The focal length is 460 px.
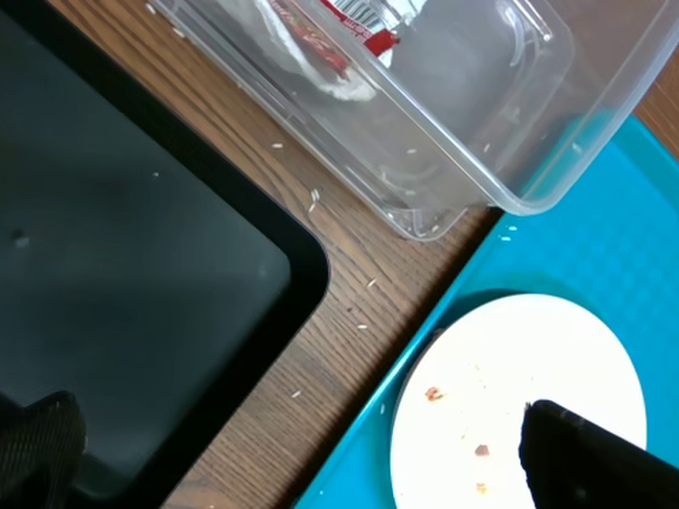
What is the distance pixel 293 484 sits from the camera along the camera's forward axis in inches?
10.53

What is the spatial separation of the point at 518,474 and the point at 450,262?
146 mm

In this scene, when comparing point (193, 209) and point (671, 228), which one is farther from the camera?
point (671, 228)

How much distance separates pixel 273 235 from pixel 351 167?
64 mm

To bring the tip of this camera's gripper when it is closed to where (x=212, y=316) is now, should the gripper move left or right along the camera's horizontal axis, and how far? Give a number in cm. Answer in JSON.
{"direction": "left", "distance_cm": 6.2}

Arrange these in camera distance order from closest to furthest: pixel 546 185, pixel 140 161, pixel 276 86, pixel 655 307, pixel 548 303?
pixel 546 185 → pixel 140 161 → pixel 276 86 → pixel 548 303 → pixel 655 307

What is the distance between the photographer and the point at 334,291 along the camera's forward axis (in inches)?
10.93

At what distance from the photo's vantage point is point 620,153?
35.0 centimetres

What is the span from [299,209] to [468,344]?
135mm

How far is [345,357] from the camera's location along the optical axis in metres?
0.280

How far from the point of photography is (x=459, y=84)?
0.307 m

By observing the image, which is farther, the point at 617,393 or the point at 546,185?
the point at 617,393

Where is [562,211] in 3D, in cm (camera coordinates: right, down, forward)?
(15.5, -3.0, 33.3)

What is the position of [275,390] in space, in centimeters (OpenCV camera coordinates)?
(-3.8, 7.9, 26.4)

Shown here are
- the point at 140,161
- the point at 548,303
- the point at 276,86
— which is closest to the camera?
the point at 140,161

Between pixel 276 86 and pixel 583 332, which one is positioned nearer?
pixel 276 86

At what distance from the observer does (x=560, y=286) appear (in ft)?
1.088

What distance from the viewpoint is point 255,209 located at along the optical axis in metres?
0.250

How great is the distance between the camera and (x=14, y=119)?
21.9cm

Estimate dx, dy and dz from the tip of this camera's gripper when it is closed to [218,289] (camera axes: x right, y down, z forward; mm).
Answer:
(-59, -15, 157)

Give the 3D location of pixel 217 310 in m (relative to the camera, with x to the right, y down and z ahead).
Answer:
(-0.069, 0.031, 0.252)

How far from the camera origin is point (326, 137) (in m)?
0.272

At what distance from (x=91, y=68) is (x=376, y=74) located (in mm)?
153

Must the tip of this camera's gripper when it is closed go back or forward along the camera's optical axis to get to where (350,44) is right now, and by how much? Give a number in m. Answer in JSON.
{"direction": "forward", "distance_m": 0.077}

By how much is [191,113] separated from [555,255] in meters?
0.257

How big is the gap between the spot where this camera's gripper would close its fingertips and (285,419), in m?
0.184

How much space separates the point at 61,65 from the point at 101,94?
24 mm
